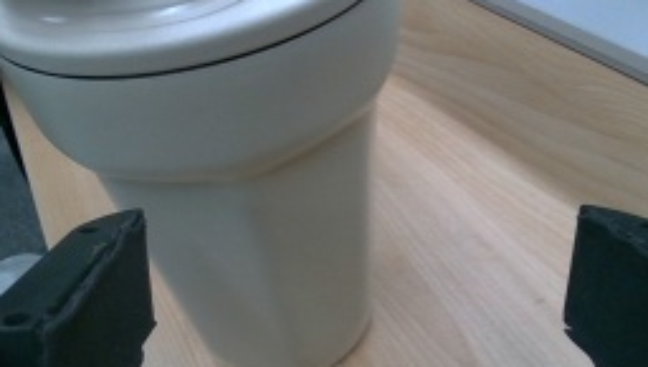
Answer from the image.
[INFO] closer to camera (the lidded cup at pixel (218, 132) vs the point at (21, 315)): the point at (21, 315)
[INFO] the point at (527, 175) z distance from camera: 26cm
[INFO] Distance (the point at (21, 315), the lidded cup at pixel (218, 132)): 5cm
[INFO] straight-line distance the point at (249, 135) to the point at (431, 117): 20cm
